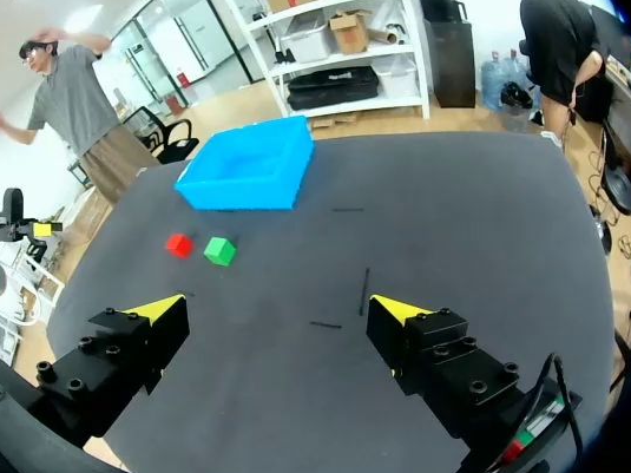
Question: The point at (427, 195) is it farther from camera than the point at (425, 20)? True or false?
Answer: false

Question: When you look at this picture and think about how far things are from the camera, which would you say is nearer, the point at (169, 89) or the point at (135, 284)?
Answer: the point at (135, 284)

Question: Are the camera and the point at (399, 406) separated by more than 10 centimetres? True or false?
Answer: true

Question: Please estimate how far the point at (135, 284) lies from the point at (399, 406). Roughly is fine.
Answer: 48 centimetres

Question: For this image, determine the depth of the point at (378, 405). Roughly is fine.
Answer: 20 centimetres

